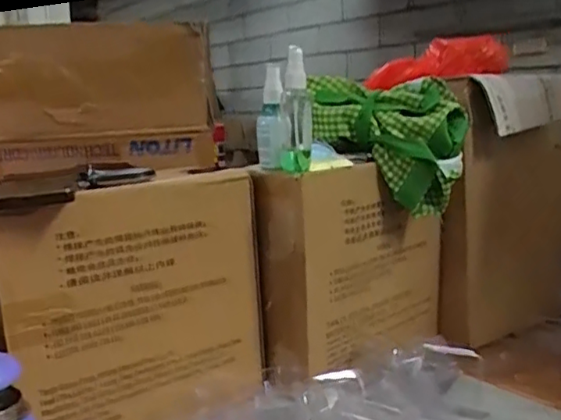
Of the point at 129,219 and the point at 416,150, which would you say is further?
the point at 416,150

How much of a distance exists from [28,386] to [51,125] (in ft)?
1.496

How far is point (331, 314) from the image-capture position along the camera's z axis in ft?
2.355

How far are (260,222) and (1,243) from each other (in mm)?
285

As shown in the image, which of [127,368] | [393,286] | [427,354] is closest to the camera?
[127,368]

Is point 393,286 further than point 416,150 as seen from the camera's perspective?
Yes

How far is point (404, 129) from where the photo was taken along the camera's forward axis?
731 millimetres

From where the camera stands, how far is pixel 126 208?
2.039 feet

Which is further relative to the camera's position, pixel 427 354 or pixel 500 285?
pixel 500 285

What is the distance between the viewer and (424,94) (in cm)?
74.3

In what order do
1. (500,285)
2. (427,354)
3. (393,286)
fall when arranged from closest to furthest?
(427,354), (393,286), (500,285)

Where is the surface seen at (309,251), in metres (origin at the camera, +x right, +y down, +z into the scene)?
(0.034, 0.048, 0.683)

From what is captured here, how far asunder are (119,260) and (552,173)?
0.655 metres

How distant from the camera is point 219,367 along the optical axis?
701 millimetres

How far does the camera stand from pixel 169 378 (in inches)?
26.48

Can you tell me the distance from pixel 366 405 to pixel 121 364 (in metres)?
0.266

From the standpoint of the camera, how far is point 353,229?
2.385ft

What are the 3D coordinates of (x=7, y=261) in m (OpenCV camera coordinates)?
(-0.267, 0.051, 0.581)

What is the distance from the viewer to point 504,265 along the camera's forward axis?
0.885 meters

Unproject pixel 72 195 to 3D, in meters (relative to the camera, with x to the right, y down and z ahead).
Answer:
(-0.199, -0.014, 0.566)

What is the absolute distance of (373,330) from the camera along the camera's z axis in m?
0.777

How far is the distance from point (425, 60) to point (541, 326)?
1.420 ft

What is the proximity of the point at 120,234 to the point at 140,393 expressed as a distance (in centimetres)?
17.9
